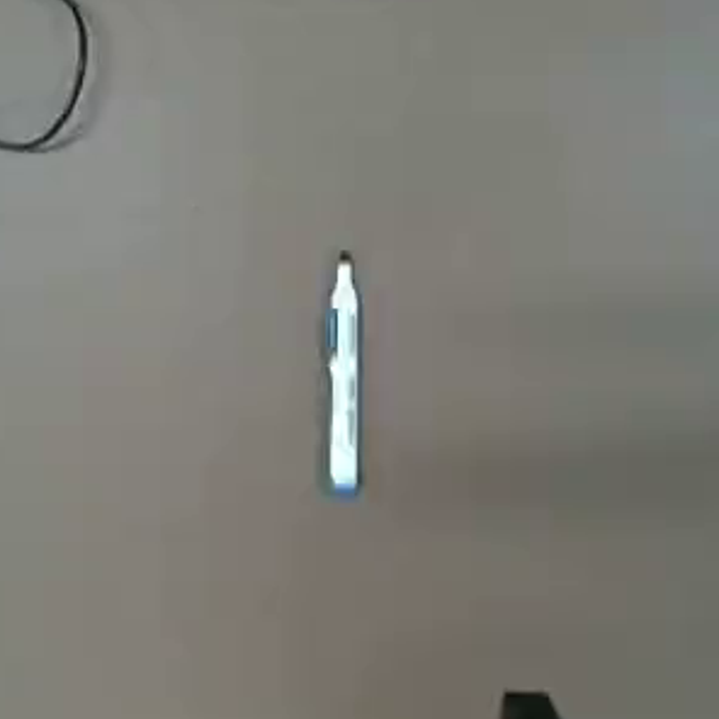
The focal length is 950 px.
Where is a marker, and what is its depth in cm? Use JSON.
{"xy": [338, 387], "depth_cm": 53.8}
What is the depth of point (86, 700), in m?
0.57
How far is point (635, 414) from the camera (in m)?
0.53
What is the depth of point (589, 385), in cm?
53.3
